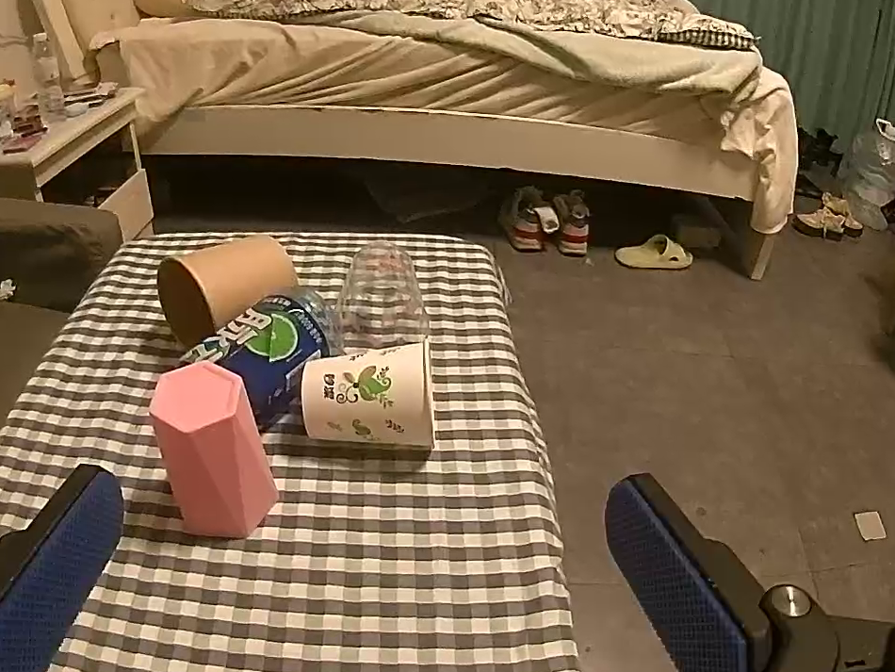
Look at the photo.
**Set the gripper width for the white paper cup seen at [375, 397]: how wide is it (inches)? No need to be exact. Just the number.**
2

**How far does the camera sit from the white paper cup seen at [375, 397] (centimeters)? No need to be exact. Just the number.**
35

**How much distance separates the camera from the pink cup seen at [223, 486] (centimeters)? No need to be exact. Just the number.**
30

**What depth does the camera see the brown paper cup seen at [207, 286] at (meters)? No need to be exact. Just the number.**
0.40

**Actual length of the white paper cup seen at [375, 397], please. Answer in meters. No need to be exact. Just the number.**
0.08

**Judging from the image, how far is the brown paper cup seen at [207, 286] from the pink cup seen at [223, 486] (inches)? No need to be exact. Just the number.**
6

